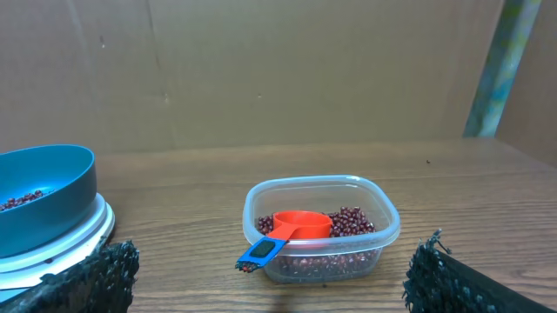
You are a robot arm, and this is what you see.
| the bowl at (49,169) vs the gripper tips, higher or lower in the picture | higher |
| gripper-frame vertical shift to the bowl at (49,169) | 109 mm down |
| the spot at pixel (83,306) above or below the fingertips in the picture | below |
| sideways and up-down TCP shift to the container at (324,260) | 46 mm right / 139 mm down |
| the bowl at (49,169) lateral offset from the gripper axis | 319 mm left |
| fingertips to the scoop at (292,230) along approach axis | 144 mm |
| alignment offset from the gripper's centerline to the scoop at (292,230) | 15 mm right / 107 mm down |
